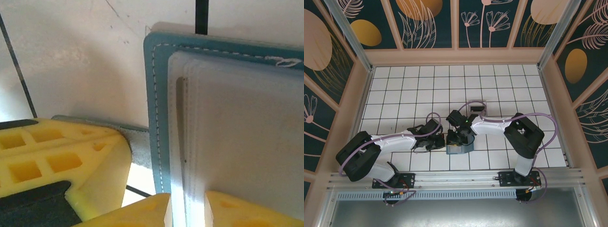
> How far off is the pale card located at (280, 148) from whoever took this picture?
approximately 2.8 inches
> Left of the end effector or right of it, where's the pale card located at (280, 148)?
right
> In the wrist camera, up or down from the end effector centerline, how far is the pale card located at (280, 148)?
1.2 inches up
